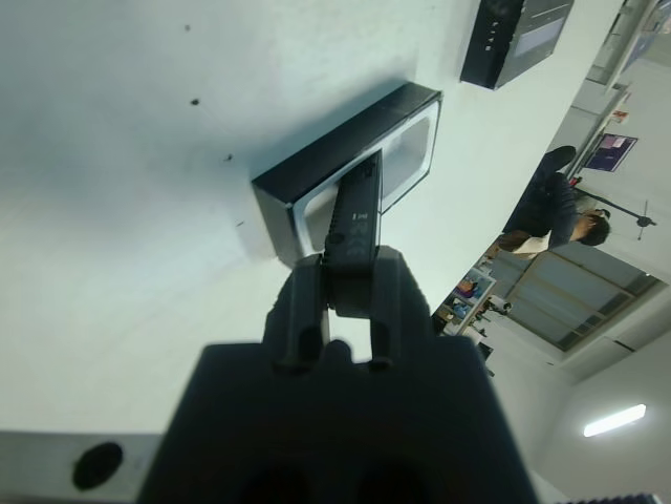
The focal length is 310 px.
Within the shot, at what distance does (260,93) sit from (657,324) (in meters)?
5.157

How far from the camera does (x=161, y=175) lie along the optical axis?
96 mm

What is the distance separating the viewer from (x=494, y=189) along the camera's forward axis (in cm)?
48.8

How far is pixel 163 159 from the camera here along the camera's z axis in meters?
0.093

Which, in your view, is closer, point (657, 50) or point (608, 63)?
point (608, 63)

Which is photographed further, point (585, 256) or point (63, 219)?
point (585, 256)

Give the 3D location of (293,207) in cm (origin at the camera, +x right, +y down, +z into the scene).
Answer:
(-2.0, -2.3, 11.5)

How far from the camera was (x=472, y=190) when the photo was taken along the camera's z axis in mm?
392

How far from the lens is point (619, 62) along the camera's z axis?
3.591 feet

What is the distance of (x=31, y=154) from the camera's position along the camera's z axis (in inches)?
2.75

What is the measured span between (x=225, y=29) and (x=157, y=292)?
0.296 ft

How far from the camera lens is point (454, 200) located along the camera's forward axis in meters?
0.353

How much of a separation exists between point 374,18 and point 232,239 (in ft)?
0.351

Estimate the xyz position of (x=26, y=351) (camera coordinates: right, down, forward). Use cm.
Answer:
(-9.7, 2.5, 9.2)

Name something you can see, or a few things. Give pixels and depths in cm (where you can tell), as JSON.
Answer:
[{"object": "person", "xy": [570, 211], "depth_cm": 200.6}, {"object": "box", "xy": [414, 131]}]

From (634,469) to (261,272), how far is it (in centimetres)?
419.2

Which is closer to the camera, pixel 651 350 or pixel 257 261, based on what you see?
pixel 257 261

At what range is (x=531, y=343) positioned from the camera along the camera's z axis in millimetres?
4807
